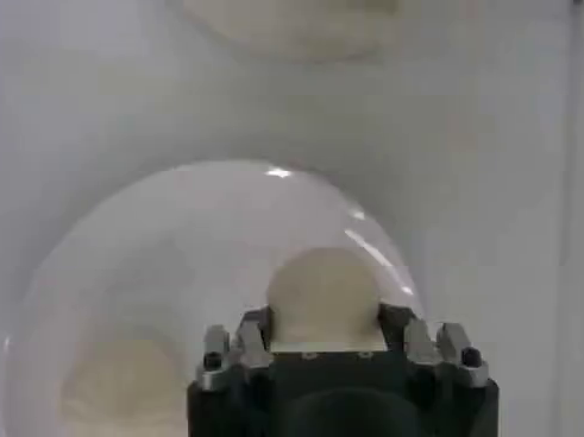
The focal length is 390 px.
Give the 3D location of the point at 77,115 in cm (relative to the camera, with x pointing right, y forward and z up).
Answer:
(-15.8, 29.2, 7.6)

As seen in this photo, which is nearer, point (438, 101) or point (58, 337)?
point (58, 337)

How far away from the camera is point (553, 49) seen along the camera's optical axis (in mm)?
387

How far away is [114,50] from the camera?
300 mm

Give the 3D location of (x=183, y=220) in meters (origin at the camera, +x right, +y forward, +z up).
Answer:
(-0.079, 0.289, -0.001)

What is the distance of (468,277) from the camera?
357 mm

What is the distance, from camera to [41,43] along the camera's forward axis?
29.0 centimetres

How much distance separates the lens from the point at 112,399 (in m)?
0.282

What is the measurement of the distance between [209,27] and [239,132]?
0.087 metres

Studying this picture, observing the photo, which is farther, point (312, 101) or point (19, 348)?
point (312, 101)

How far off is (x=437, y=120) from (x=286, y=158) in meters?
0.149

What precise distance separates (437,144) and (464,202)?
61 millimetres

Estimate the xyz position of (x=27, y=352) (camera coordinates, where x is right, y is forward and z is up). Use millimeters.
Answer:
(-175, 261, -89)

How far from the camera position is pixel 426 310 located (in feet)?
1.134

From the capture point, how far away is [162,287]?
293 millimetres

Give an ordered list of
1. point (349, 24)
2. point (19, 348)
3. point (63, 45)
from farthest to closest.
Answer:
point (349, 24) > point (63, 45) > point (19, 348)

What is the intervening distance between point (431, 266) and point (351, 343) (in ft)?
0.620

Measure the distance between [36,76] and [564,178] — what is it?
18.90 inches

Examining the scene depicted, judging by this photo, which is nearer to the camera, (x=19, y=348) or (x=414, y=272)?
(x=19, y=348)

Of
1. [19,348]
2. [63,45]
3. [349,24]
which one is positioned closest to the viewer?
[19,348]

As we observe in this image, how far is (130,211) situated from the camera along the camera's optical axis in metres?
0.274

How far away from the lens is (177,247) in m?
0.293

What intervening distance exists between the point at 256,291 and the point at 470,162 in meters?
0.233
